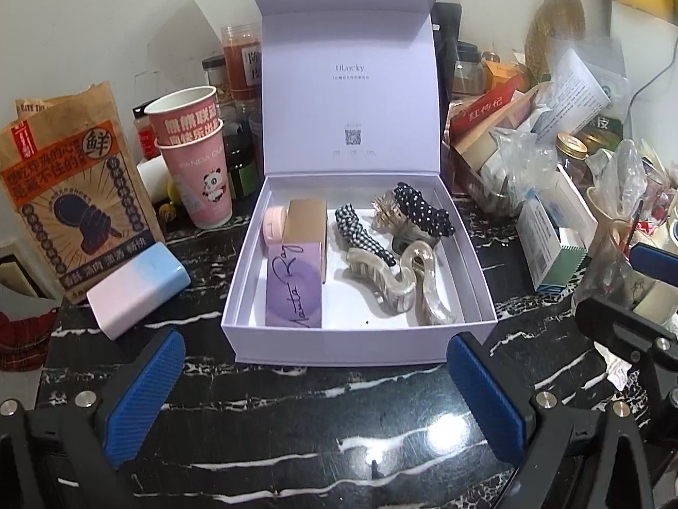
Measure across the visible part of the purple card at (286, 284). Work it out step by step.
Real size ≈ 5.1 cm
Opposite edges: (266, 284), (321, 285)
Size in pixels = √((321 − 266)² + (285 − 284)²) = 55 px
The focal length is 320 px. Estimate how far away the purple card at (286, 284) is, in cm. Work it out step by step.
Depth = focal length × real size / size in pixels = 320 × 5.1 / 55 = 29.7 cm
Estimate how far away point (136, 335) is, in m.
0.293
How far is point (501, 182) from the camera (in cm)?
35.1
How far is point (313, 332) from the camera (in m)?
0.229
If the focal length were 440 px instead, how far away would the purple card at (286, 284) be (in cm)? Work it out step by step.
Depth = focal length × real size / size in pixels = 440 × 5.1 / 55 = 40.8 cm
